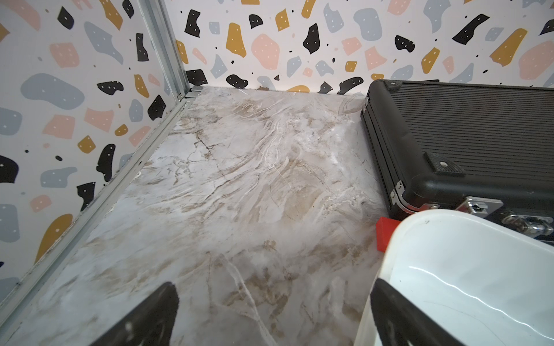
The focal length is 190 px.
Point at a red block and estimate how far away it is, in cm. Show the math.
Pixel: (385, 225)
Edges: (376, 244), (390, 218)
Span in pixels = √((390 - 376)² + (244 - 218)²) = 30 px
Physical span ≈ 2.7 cm
Distance from the camera = focal length × physical span / span in pixels = 190 × 2.7 / 30 = 17.1 cm
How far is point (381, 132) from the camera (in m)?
0.239
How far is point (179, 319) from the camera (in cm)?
15.1
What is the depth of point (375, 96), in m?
0.266
